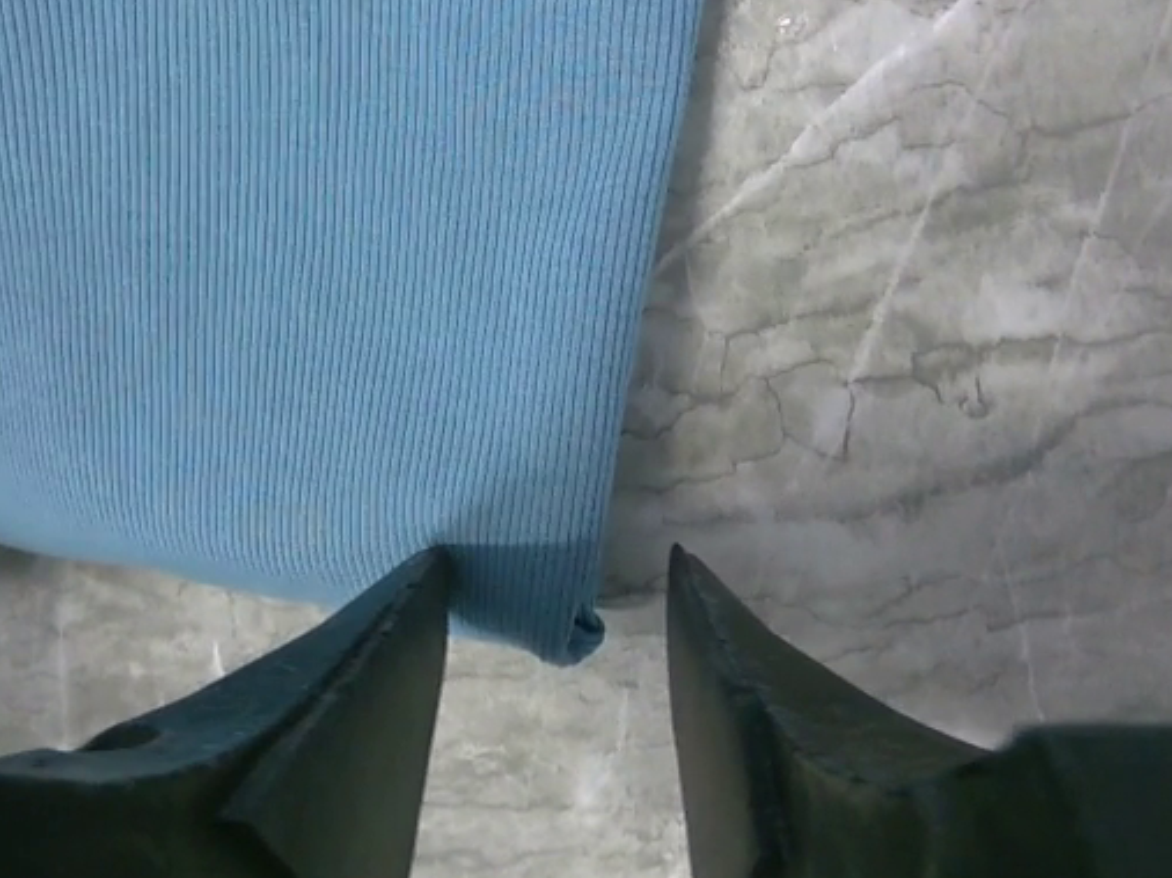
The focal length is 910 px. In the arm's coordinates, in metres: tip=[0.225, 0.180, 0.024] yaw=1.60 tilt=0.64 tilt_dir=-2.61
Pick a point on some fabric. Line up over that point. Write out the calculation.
Fabric: at (239, 223)
Spot straight below the gripper: (553, 575)
Error right in the image ~ -0.051 m
Error up in the image ~ 0.056 m
Image right, in the arm's axes = (cos(yaw), sin(yaw)) = (cos(1.60), sin(1.60)) = (-0.029, 1.000)
Image up, in the arm's axes = (-sin(yaw), cos(yaw)) = (-1.000, -0.029)
Move = error right * image right + error up * image up = -0.051 * (-0.029, 1.000) + 0.056 * (-1.000, -0.029) = (-0.055, -0.053) m
Target = tip + move = (0.225, 0.180) + (-0.055, -0.053) = (0.170, 0.127) m
Distance to move = sqrt((-0.055)**2 + (-0.053)**2) = 0.076 m
Lined up already (within 0.02 m)? 0.076 >= 0.02, so no
